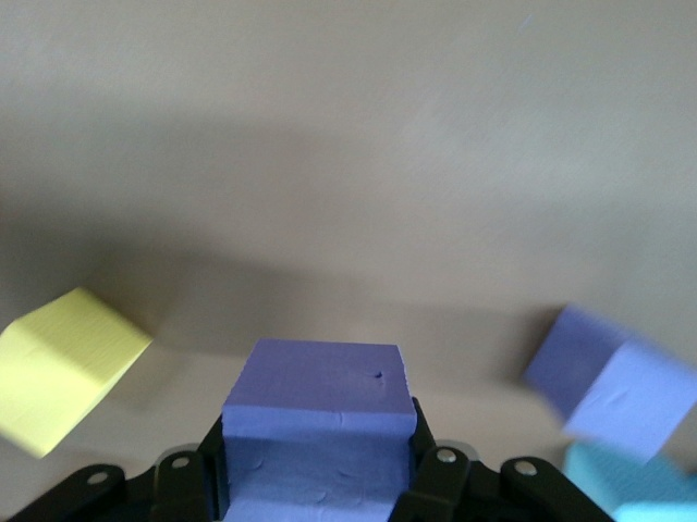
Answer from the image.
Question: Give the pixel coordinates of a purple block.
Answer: 318,419

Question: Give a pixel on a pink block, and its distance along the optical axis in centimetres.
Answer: not in view

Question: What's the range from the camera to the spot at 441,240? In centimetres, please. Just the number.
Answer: 27.1

